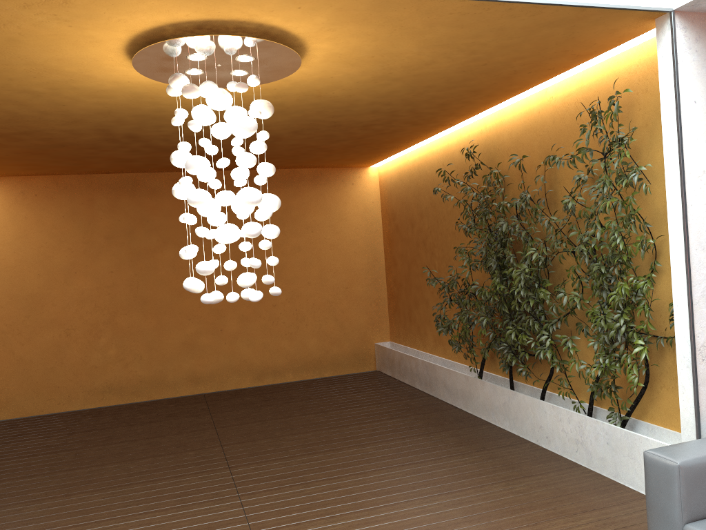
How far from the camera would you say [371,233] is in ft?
29.6

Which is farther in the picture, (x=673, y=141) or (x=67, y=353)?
(x=67, y=353)

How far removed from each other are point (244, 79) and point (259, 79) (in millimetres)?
399

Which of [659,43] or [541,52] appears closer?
[659,43]

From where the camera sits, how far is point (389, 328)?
29.8 ft

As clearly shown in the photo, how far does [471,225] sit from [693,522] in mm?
3705

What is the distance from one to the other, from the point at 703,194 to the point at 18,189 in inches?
293

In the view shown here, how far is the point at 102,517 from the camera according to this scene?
428 cm

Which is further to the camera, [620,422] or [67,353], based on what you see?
[67,353]

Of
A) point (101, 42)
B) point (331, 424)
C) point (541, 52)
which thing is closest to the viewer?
point (101, 42)

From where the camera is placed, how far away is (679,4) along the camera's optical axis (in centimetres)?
349

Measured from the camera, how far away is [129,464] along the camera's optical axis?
5417 mm

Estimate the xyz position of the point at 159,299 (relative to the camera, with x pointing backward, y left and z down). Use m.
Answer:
(-8.12, 2.57, 0.45)

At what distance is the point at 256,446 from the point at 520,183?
3353 millimetres

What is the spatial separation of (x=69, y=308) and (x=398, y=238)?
14.4 feet

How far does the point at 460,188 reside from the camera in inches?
263

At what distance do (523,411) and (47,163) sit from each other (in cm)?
571

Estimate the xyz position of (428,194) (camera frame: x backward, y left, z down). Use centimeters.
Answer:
(-746, -92, -86)

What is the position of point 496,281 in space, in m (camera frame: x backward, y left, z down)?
(-5.19, -1.22, 0.14)

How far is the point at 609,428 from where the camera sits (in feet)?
14.2

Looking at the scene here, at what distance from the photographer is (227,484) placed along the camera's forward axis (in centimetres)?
475

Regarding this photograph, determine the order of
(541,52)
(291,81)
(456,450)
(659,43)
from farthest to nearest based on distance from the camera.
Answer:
(456,450) → (291,81) → (541,52) → (659,43)

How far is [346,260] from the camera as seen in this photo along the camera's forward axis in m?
8.91
